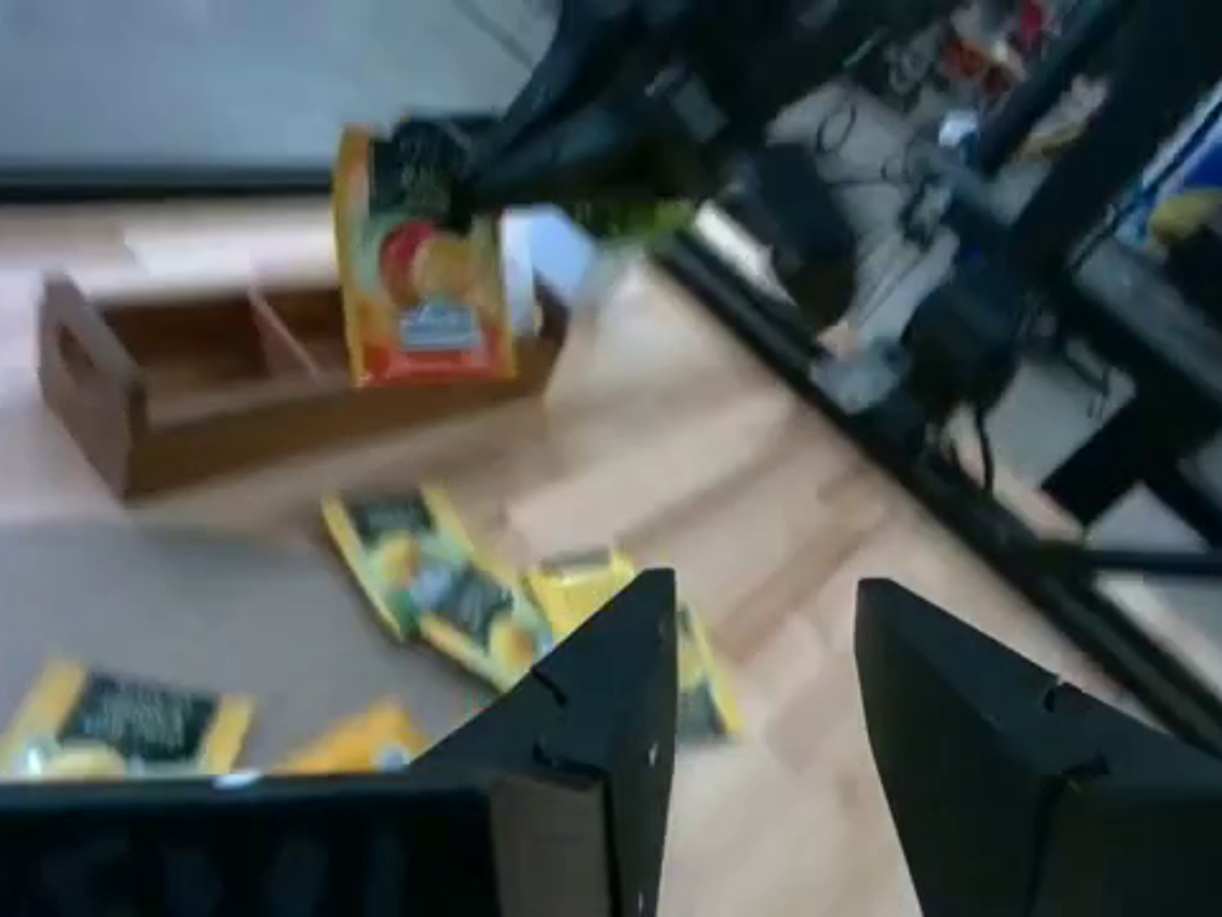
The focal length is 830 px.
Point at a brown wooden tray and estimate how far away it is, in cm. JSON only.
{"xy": [171, 421], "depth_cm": 31.8}
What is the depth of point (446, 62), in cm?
301.7
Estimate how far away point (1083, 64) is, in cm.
83.4
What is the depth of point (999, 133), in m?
0.921
